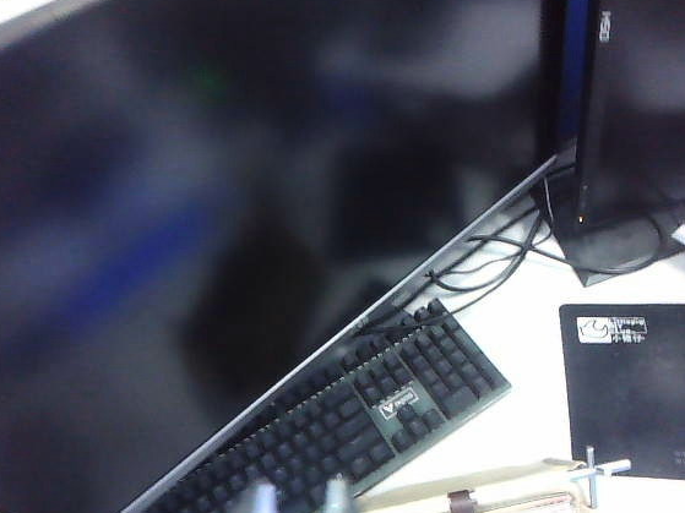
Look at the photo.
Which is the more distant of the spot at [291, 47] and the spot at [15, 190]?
The spot at [291, 47]
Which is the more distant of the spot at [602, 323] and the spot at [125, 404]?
The spot at [602, 323]
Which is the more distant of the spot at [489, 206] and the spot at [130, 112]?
The spot at [489, 206]
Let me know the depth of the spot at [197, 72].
About 31.6cm
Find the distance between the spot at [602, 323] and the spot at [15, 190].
About 60.0cm
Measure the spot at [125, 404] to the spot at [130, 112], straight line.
About 21.5cm
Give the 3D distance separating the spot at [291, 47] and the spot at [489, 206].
About 32.3cm
